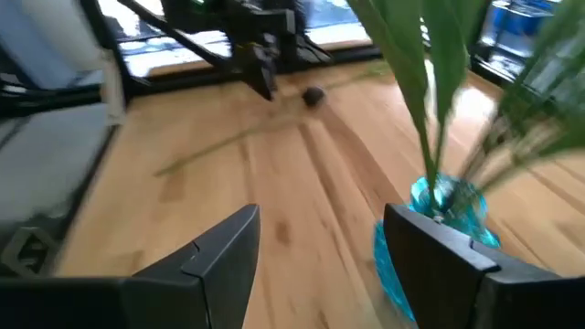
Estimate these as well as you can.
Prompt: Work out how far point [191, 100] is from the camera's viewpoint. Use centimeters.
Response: About 62.1 centimeters

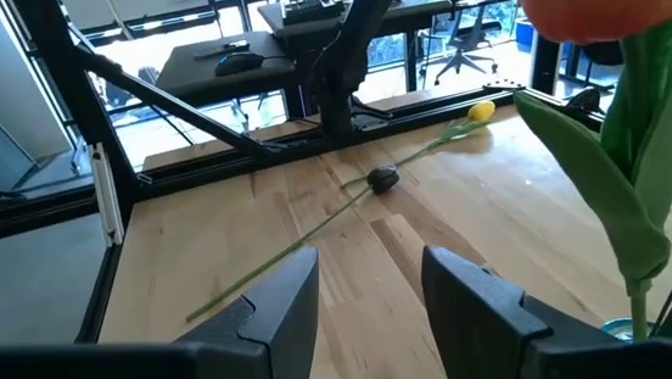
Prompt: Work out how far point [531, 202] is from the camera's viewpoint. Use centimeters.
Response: About 49.7 centimeters

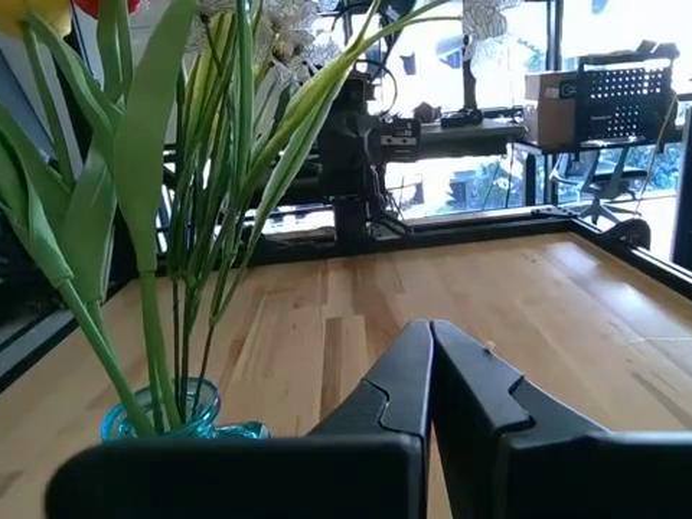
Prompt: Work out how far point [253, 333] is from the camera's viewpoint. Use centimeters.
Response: About 54.2 centimeters

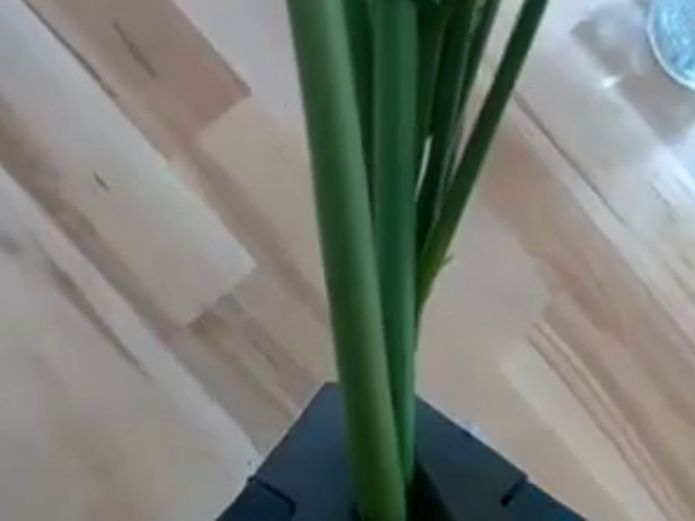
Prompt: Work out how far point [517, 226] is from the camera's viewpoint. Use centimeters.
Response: About 31.4 centimeters

